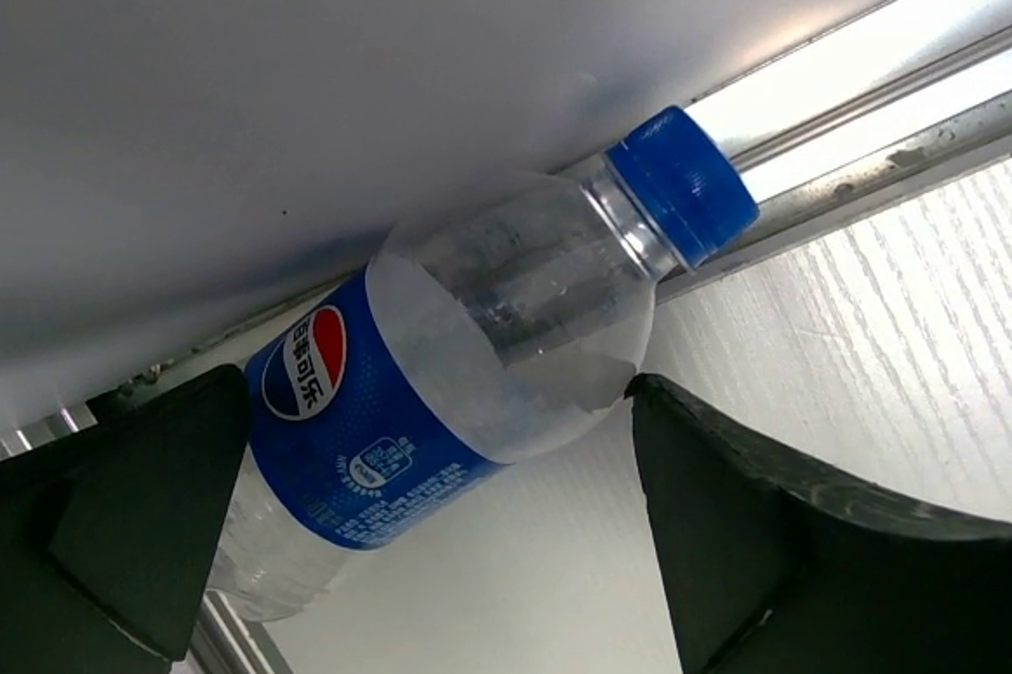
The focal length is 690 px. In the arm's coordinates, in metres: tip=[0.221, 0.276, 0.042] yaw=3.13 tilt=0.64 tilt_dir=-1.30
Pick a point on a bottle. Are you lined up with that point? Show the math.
Bottle: at (484, 341)
Where the gripper would land if lowered vertically: (437, 380)
Offset right in the picture ≈ 0.013 m
Offset up in the picture ≈ 0.013 m
Picture right, in the arm's axes = (cos(yaw), sin(yaw)) = (cos(3.13), sin(3.13)) = (-1.000, 0.012)
Picture up, in the arm's axes = (-sin(yaw), cos(yaw)) = (-0.012, -1.000)
Move = offset right × picture right + offset up × picture up = 0.013 × (-1.000, 0.012) + 0.013 × (-0.012, -1.000) = (-0.013, -0.013) m
Goal = tip + move = (0.221, 0.276) + (-0.013, -0.013) = (0.208, 0.263) m
Length of the move = √((-0.013)² + (-0.013)²) = 0.018 m
Lined up (within 0.02 m)? 0.018 < 0.02, so yes
